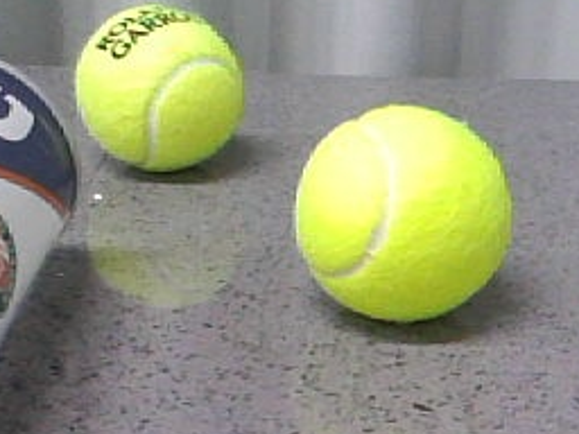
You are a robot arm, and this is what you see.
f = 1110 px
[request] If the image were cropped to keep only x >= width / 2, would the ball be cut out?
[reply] No
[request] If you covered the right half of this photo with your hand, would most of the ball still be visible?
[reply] No
